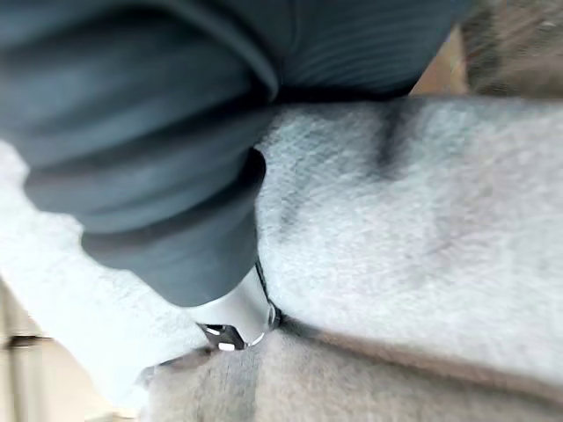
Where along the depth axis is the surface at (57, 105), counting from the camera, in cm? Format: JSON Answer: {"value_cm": 6.2}
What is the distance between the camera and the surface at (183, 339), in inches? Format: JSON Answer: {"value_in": 4.4}
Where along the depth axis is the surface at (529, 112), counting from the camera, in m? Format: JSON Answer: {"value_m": 0.076}
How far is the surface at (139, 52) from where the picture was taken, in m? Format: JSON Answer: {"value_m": 0.073}
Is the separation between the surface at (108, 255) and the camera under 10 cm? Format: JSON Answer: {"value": true}
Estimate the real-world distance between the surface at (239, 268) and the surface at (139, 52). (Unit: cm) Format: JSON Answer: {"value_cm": 6.8}
